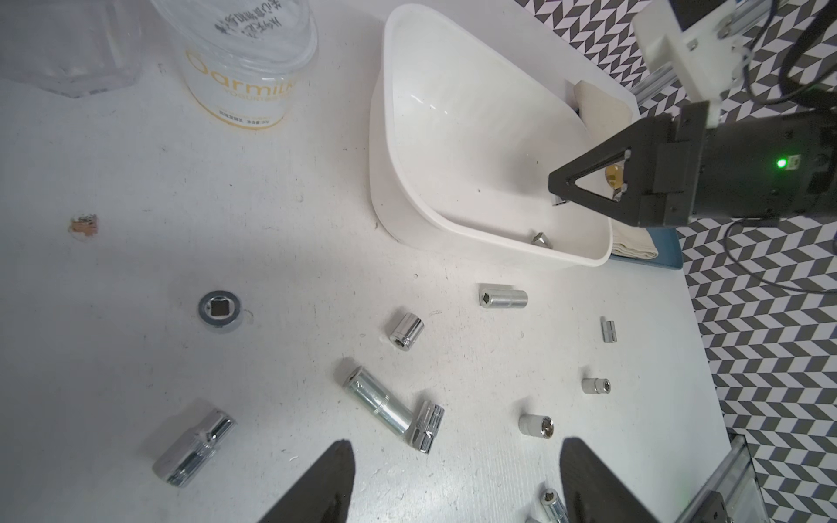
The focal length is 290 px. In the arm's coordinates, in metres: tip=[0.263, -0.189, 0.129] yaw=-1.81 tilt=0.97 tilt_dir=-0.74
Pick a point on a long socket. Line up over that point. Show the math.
Long socket: pixel (378, 400)
Spot straight below the gripper: (334, 413)
Offset right in the image ≈ 0.021 m
Offset up in the image ≈ 0.007 m
Image right, in the arm's axes = (cos(yaw), sin(yaw)) = (cos(-1.81), sin(-1.81)) = (-0.237, -0.972)
Image up, in the arm's axes = (-sin(yaw), cos(yaw)) = (0.972, -0.237)
Move = offset right * image right + offset up * image up = 0.021 * (-0.237, -0.972) + 0.007 * (0.972, -0.237) = (0.002, -0.022) m
New position = tip + move = (0.263, -0.189) + (0.002, -0.022) = (0.265, -0.211) m
Length of the move = sqrt(0.002^2 + (-0.022)^2) = 0.022 m
Lined up to begin with (within 0.02 m)? 0.022 >= 0.02, so no
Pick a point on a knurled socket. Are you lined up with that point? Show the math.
Knurled socket: pixel (428, 422)
Spot straight below the gripper: (334, 413)
Offset right in the image ≈ 0.059 m
Offset up in the image ≈ -0.006 m
Image right, in the arm's axes = (cos(yaw), sin(yaw)) = (cos(-1.81), sin(-1.81)) = (-0.237, -0.972)
Image up, in the arm's axes = (-sin(yaw), cos(yaw)) = (0.972, -0.237)
Move = offset right * image right + offset up * image up = 0.059 * (-0.237, -0.972) + (-0.006) * (0.972, -0.237) = (-0.020, -0.056) m
New position = tip + move = (0.263, -0.189) + (-0.020, -0.056) = (0.243, -0.245) m
Length of the move = sqrt((-0.020)^2 + (-0.056)^2) = 0.059 m
Lined up (within 0.02 m)? 0.059 >= 0.02, so no
